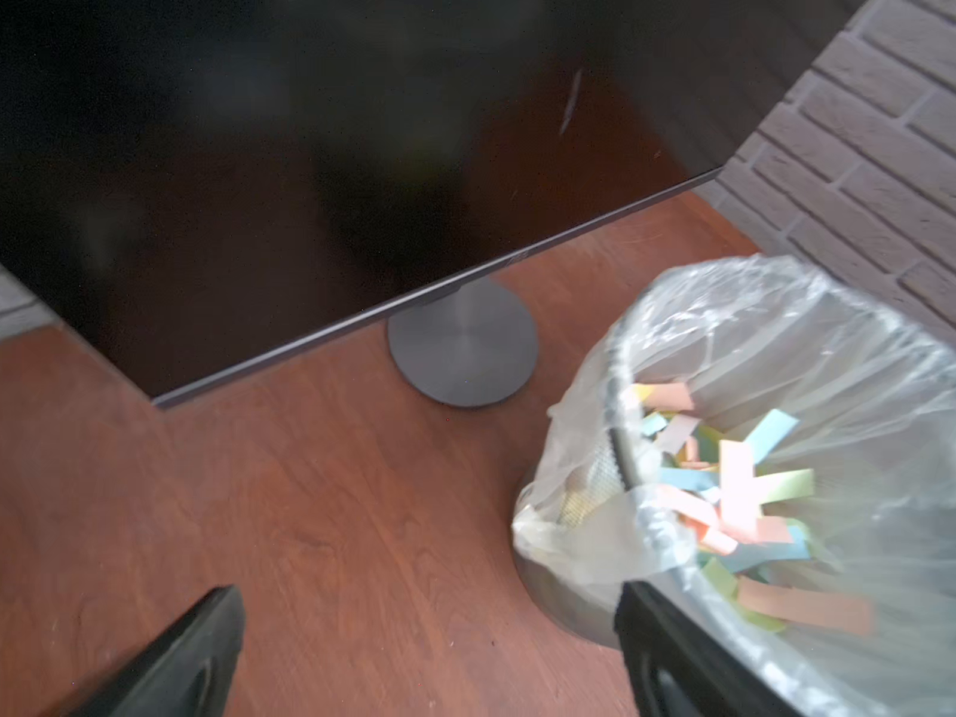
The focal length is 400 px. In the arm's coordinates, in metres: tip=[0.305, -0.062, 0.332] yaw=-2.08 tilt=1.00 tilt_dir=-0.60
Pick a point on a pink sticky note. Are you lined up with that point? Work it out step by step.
Pink sticky note: at (834, 610)
Where the gripper would land if lowered vertically: (389, 606)
Error right in the picture ≈ 0.269 m
Error up in the picture ≈ -0.006 m
Picture right, in the arm's axes = (cos(yaw), sin(yaw)) = (cos(-2.08), sin(-2.08)) = (-0.487, -0.873)
Picture up, in the arm's axes = (-sin(yaw), cos(yaw)) = (0.873, -0.487)
Move = error right × picture right + error up × picture up = 0.269 × (-0.487, -0.873) + (-0.006) × (0.873, -0.487) = (-0.136, -0.232) m
Goal = tip + move = (0.305, -0.062) + (-0.136, -0.232) = (0.169, -0.294) m
Length of the move = √((-0.136)² + (-0.232)²) = 0.269 m
Lined up (within 0.02 m)? 0.269 ≥ 0.02, so no
